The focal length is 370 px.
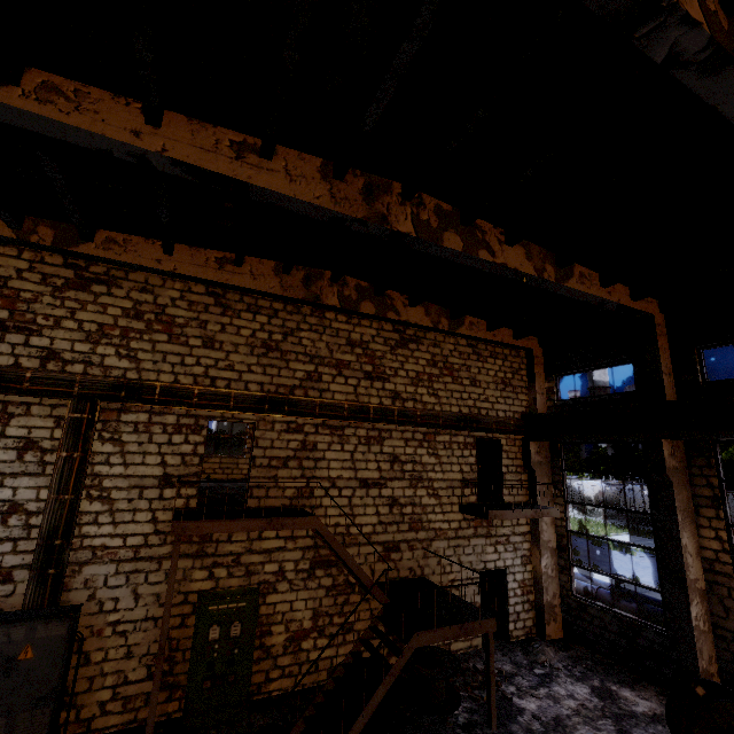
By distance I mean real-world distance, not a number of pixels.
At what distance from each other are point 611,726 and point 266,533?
9119 mm

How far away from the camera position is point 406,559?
36.3ft

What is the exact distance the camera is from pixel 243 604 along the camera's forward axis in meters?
8.55

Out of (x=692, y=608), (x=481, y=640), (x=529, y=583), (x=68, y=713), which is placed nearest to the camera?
(x=68, y=713)

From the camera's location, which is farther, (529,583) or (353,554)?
(529,583)

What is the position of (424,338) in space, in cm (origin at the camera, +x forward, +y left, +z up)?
(1292, -204, 99)

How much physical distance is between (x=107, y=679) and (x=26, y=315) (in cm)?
806

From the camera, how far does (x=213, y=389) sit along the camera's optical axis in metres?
9.62

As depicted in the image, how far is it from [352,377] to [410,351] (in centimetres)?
238

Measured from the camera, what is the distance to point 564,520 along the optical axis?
13016 millimetres

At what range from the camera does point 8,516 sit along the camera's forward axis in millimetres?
7551

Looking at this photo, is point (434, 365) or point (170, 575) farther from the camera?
point (434, 365)

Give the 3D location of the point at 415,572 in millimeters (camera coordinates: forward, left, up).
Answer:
(11102, -1474, -6227)

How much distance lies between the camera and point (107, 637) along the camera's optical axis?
784 cm

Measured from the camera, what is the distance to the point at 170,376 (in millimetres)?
9297

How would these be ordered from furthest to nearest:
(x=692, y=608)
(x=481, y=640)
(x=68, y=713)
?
(x=481, y=640)
(x=692, y=608)
(x=68, y=713)

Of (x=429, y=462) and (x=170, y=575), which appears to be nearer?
(x=170, y=575)

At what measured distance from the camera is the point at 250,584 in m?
9.17

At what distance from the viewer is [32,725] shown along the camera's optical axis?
677 cm

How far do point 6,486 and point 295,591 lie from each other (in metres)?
6.83

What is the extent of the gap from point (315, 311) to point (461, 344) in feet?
18.4

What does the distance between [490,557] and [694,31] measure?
13.1 meters

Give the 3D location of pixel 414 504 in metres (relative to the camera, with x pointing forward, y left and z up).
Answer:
(11.52, -1.49, -4.30)
